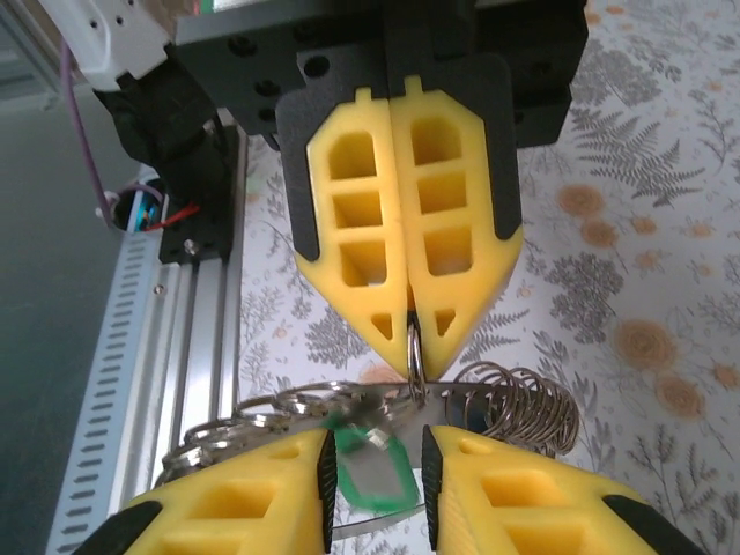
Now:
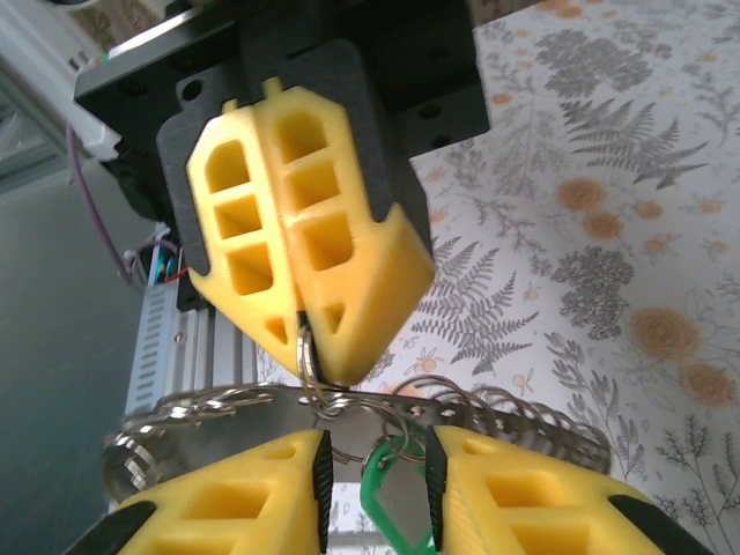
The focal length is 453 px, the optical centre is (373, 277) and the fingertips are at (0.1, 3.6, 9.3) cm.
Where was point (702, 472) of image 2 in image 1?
[665, 477]
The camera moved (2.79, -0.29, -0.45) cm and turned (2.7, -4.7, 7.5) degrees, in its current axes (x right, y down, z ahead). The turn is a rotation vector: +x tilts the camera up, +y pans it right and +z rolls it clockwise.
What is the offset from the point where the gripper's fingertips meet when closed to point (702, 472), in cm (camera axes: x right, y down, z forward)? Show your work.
In image 1: (665, 477)
Lens distortion: small
With the camera's turn undone = (665, 477) rotated by (-2.7, 4.7, -7.5) degrees = (756, 470)
Parallax in x = 756 - 702 = 54 px
Pixels from centre = 756 - 373 = 383 px
Depth = (focal length * move right - pixels from centre * move ahead) / parallax = (453 * 2.79 - 383 * (-0.45)) / 54 = (1263.87 - (-172.35)) / 54 = 1436.22 / 54 = 26.6 cm
Right of the camera ≈ 19.6 cm
Down from the camera ≈ 11.6 cm
From the fingertips = (right, down, depth) - fingertips = (19.6, 11.6, 26.6) - (0.1, 3.6, 9.3) = (19.5, 8.0, 17.3) cm
Would the fingertips close on that exact spot? no
